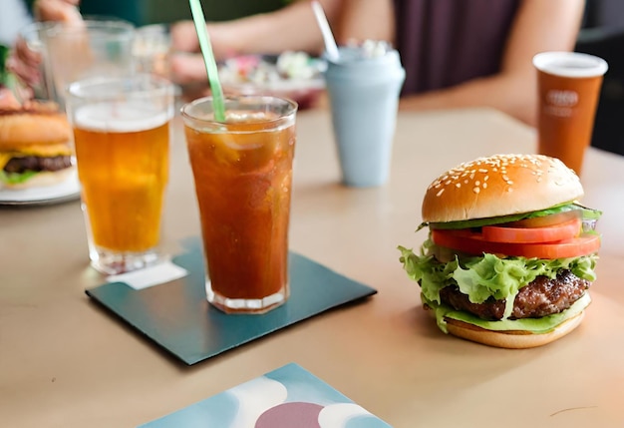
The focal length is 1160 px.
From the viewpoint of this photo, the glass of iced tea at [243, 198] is 0.77 m away.
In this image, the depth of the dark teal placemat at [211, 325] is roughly 0.77 m.
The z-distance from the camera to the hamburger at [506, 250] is 0.74 m.
